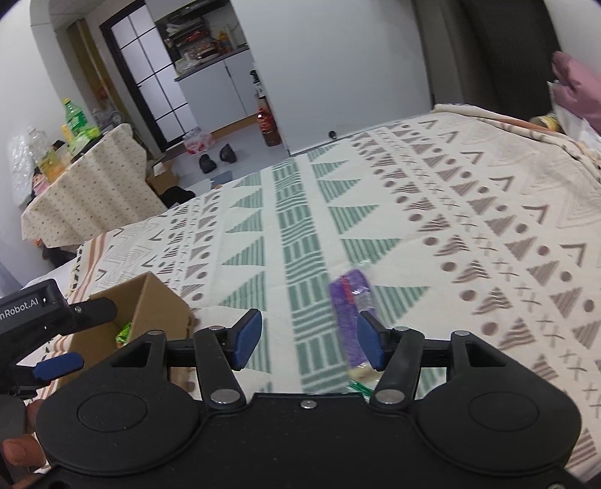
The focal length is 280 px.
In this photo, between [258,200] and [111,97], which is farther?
[111,97]

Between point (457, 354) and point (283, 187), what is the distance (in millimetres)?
496

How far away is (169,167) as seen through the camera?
6.286 feet

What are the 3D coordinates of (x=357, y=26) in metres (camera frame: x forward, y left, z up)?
(1.113, -0.258, 1.153)

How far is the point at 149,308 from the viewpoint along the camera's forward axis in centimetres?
26.0

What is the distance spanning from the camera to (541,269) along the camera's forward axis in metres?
0.23

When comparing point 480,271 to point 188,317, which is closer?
point 480,271

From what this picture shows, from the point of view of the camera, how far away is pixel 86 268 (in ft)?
1.97

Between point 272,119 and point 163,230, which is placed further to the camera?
point 272,119

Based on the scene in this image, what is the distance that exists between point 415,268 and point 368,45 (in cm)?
142.9

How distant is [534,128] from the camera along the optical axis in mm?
360

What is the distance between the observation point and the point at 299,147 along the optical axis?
5.296ft

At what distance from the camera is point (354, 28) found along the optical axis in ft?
3.69

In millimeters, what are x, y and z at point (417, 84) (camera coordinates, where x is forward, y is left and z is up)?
(1351, -635, 946)

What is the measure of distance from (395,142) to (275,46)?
44.16 inches

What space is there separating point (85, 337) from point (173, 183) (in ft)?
6.13

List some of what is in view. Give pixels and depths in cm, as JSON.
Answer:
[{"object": "purple snack packet", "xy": [351, 305], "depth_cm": 26.6}]

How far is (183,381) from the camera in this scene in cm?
26.8
